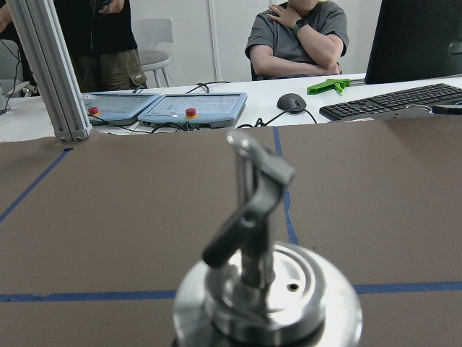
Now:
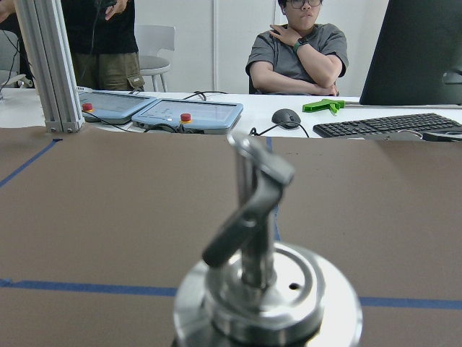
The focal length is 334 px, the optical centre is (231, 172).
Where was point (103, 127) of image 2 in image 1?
[110, 130]
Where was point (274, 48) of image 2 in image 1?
[273, 30]
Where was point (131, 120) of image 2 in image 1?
[137, 119]
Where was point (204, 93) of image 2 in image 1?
[207, 84]
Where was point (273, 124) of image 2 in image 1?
[279, 111]
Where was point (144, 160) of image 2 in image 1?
[154, 162]
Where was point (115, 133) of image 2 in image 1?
[123, 137]
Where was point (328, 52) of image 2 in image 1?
[328, 32]
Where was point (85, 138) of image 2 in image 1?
[94, 145]
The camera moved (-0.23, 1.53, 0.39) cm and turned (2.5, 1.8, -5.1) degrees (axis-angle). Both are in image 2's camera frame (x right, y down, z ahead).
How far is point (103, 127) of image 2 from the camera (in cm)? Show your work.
Match in image 1: (110, 130)
Lens distortion: small
Without the rotation = (110, 130) rotated by (-2.5, -1.8, 5.1) degrees = (102, 133)
Disparity in y = 133 - 127 = 6 px, too small to triangulate
Depth: about 96.6 cm
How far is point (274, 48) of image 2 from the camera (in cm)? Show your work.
Match in image 1: (273, 30)
Lens distortion: small
Without the rotation = (273, 30) rotated by (-2.5, -1.8, 5.1) degrees = (273, 51)
Disparity in y = 51 - 48 = 3 px, too small to triangulate
Depth: about 155.2 cm
